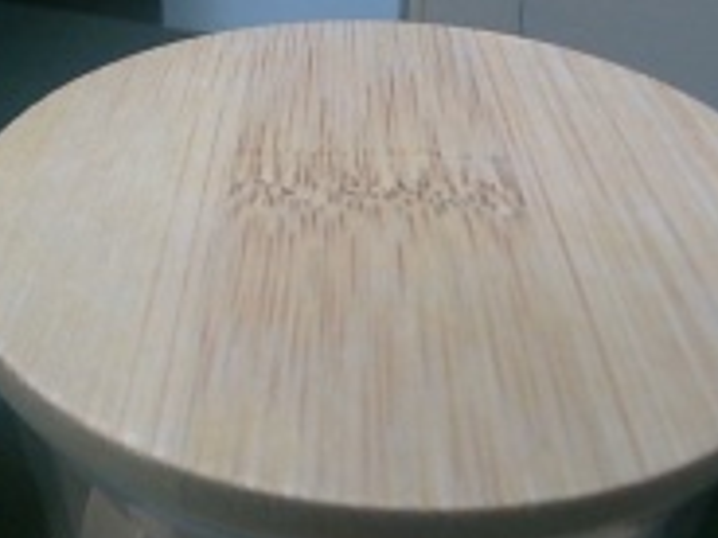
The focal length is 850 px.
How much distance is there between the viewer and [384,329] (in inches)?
2.42

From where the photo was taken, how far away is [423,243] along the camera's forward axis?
0.07 meters

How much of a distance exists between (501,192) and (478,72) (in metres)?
0.03

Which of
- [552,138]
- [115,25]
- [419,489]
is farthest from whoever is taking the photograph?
[115,25]

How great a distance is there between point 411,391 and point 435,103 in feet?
0.14

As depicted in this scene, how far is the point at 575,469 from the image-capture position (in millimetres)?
53

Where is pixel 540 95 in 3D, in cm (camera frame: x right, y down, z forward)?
(1.9, -1.8, 9.4)

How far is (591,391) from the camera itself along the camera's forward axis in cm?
5.8

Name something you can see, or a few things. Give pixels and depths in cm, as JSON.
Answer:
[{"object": "round bamboo lid", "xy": [399, 267], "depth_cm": 6.7}]

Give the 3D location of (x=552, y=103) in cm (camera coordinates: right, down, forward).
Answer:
(2.0, -1.7, 9.3)

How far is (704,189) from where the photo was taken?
8.0 centimetres

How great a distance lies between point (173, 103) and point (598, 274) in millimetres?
46

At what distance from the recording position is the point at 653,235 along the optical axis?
7.3cm

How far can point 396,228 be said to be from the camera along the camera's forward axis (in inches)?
2.83

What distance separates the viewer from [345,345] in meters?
0.06

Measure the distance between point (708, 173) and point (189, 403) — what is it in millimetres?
54

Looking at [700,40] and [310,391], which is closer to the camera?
[310,391]

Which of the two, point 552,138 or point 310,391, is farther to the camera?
point 552,138
